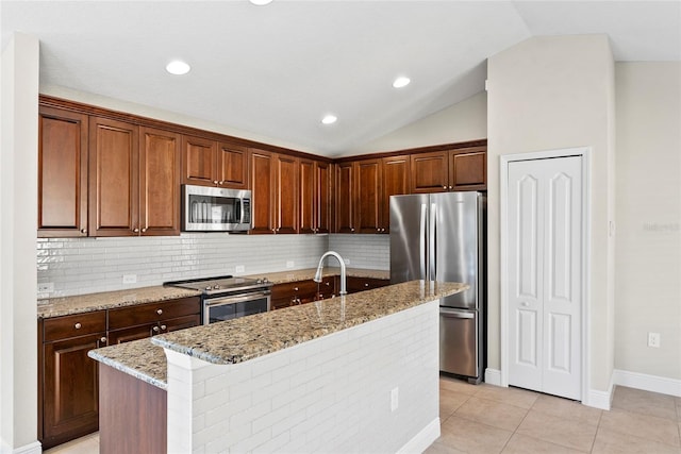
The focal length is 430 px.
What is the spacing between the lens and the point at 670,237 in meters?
3.94

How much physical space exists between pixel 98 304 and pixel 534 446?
3.21 metres

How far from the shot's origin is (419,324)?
110 inches

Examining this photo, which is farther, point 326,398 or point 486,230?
point 486,230

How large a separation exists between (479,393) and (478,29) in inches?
125

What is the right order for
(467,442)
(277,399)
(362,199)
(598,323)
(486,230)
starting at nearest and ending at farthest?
(277,399)
(467,442)
(598,323)
(486,230)
(362,199)

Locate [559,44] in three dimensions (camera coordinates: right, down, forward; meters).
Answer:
(1.93, -1.61, 3.80)

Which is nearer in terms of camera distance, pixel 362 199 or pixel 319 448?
pixel 319 448

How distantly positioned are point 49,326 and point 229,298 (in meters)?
1.42

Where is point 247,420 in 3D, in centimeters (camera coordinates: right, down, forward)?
(-36, 74, 165)

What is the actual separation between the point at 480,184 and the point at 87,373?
3887 millimetres

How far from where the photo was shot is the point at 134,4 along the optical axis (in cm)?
259

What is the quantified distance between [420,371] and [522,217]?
6.29 ft

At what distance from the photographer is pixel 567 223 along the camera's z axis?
373cm

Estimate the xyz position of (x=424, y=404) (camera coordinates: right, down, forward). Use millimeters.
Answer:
(554, 1178, 2857)

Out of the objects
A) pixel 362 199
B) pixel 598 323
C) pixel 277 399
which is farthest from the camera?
pixel 362 199

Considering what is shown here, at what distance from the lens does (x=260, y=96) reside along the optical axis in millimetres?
4020

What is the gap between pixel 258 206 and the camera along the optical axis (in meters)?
4.70

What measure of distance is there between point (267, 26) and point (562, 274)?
10.3ft

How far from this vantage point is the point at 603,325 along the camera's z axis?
359cm

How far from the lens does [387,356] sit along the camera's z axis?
2488 millimetres

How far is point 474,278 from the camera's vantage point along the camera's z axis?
4.14 m

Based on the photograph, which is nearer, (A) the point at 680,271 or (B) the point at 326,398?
(B) the point at 326,398
